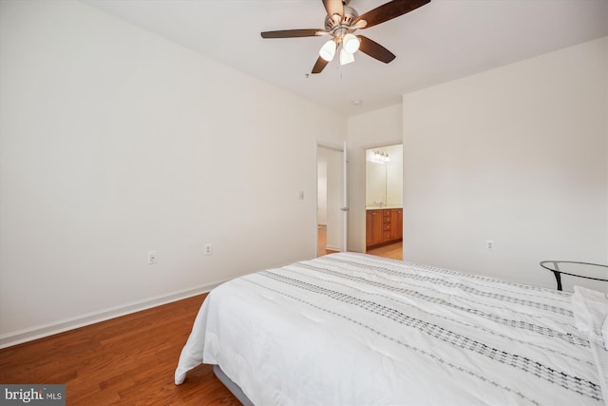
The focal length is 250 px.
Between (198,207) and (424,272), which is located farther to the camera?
(198,207)

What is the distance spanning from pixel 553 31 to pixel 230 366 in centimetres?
372

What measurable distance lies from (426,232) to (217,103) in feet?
10.4

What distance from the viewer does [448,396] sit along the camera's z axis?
62 cm

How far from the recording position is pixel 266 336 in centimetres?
101

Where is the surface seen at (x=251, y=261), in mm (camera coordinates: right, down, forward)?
(-670, 737, 3182)

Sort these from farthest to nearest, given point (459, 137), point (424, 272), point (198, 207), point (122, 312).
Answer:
point (459, 137) → point (198, 207) → point (122, 312) → point (424, 272)

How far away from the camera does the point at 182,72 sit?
8.38 feet

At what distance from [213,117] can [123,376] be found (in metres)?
2.37

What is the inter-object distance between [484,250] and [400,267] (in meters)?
2.03

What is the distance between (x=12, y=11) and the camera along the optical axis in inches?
67.9

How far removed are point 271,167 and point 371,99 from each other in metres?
1.91

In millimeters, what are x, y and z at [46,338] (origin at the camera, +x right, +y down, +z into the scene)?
(-1895, 991, 1838)

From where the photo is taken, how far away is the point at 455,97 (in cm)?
324

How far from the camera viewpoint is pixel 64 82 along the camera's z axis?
192 cm

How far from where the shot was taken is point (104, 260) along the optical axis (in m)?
2.12

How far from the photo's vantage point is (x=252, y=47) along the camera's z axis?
254 cm

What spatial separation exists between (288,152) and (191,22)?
5.94 feet

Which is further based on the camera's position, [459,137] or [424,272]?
[459,137]

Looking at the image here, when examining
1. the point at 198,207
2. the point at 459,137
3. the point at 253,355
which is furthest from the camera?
the point at 459,137

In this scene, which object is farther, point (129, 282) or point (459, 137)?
point (459, 137)

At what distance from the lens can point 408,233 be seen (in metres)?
3.64

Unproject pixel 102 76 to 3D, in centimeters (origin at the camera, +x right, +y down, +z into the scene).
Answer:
(-168, -105, 208)
